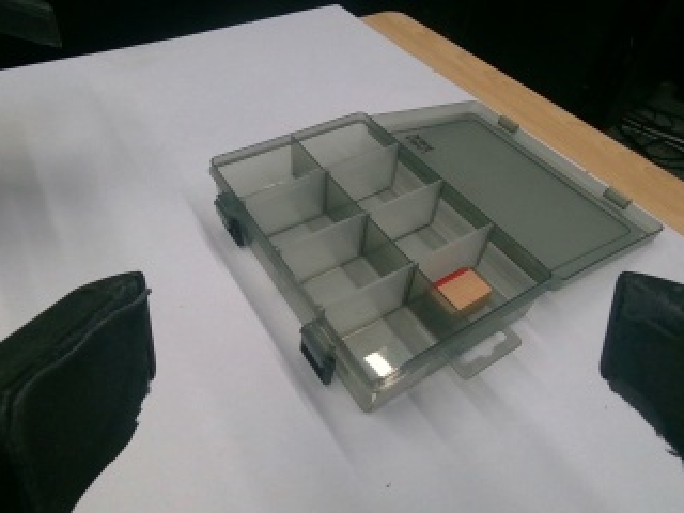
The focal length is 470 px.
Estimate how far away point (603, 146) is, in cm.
45.7
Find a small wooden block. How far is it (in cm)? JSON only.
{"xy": [464, 289], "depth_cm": 28.8}
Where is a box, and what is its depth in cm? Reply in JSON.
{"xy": [417, 167], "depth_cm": 33.7}
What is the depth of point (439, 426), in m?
0.248
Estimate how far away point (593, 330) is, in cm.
29.4
